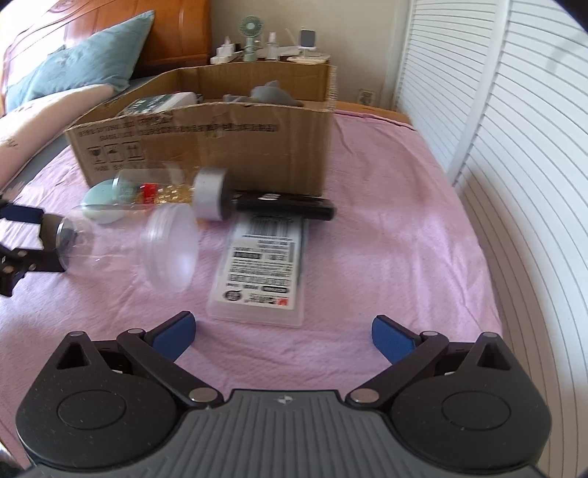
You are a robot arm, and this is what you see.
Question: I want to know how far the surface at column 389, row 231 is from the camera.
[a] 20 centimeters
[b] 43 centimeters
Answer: [a]

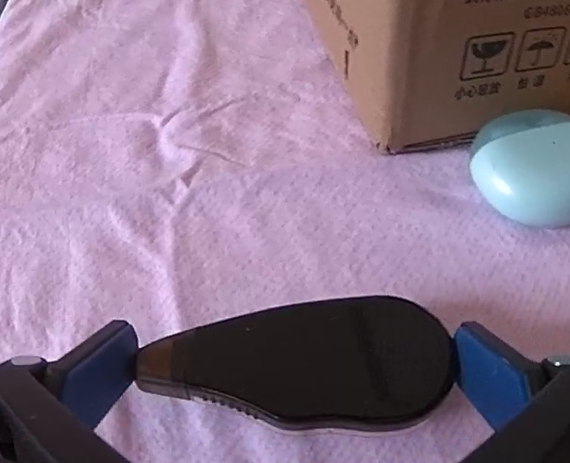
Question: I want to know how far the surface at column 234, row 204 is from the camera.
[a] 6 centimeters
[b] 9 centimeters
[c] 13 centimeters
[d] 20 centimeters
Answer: [d]

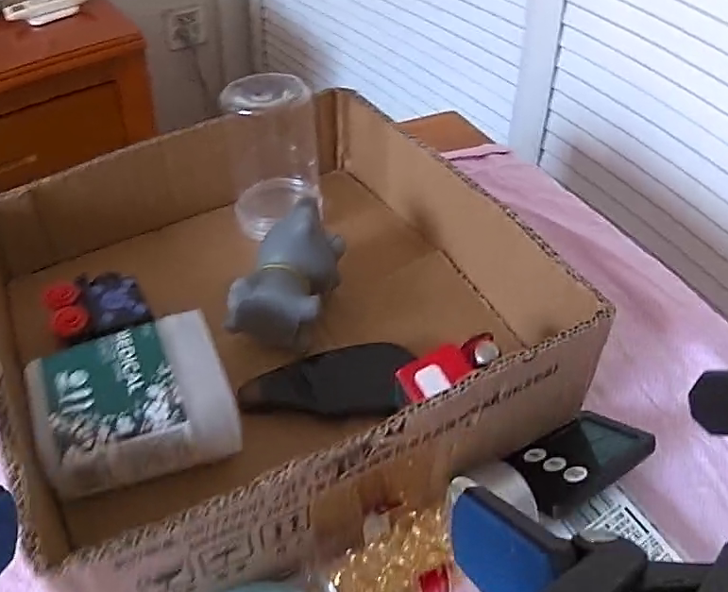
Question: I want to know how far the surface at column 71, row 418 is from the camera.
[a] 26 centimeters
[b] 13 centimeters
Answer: [a]

